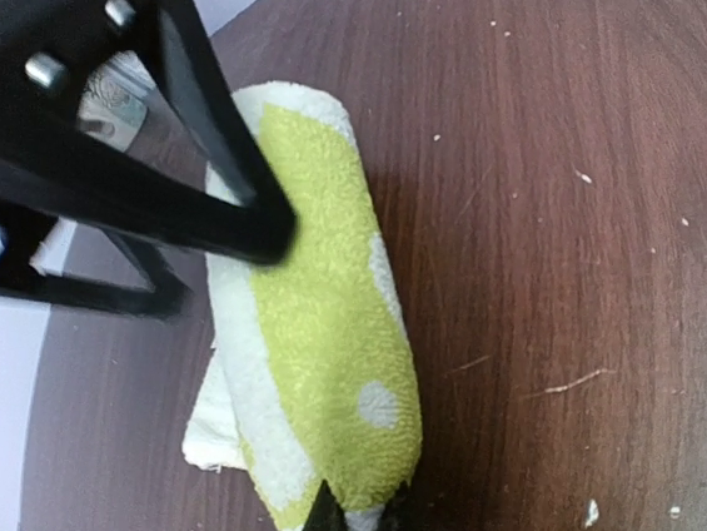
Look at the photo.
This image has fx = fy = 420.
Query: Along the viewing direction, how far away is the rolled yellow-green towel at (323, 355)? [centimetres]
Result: Approx. 8.5 cm.
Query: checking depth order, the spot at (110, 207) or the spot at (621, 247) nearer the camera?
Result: The spot at (110, 207).
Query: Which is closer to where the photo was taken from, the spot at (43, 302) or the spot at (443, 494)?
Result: The spot at (443, 494).
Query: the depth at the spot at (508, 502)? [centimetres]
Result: Approx. 8.9 cm.
